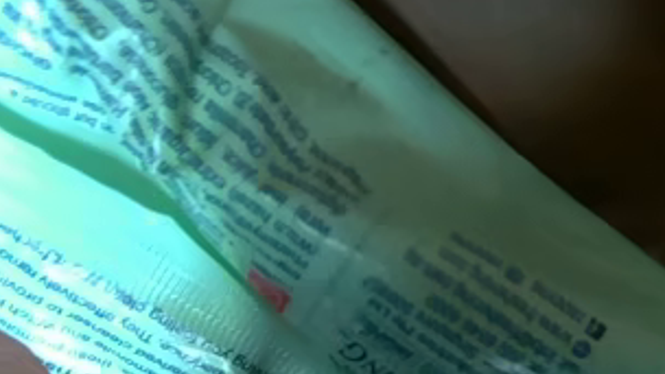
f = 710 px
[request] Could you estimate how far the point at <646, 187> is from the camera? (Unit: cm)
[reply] 8.0 cm
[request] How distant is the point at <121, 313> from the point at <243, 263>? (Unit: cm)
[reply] 2.0 cm
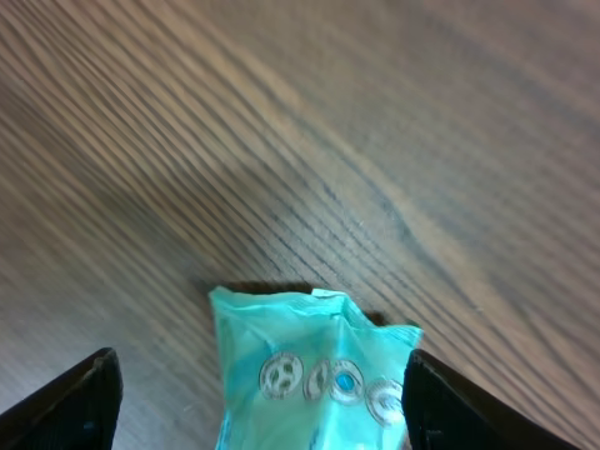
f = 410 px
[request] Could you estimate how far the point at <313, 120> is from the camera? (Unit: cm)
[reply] 16.3 cm
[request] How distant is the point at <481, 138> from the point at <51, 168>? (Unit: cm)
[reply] 17.2 cm
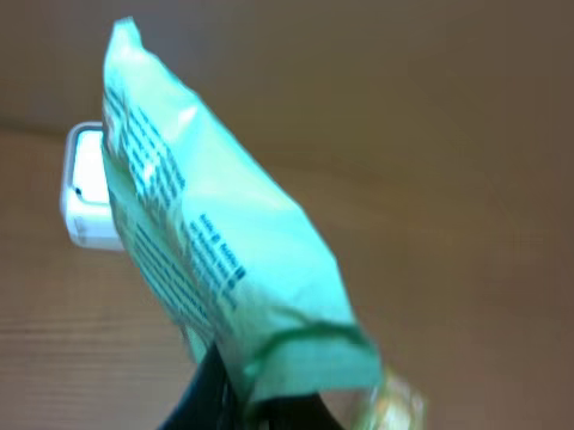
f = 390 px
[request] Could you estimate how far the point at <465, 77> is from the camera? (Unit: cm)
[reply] 47.1 cm
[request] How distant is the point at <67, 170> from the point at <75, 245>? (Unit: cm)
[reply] 9.4 cm
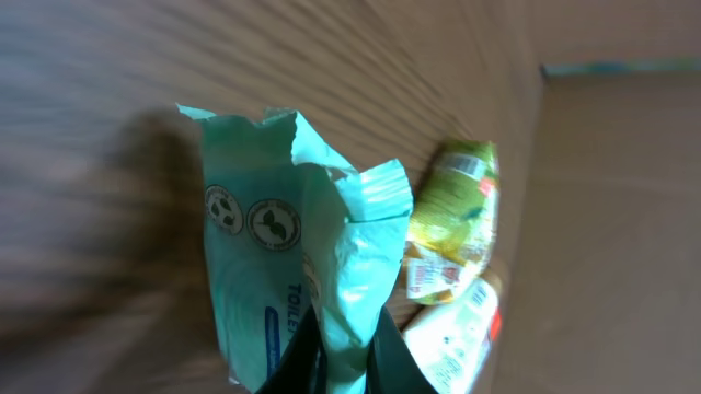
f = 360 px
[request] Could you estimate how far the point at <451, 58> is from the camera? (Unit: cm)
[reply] 31.2 cm
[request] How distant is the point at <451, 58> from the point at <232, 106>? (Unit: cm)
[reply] 24.0 cm
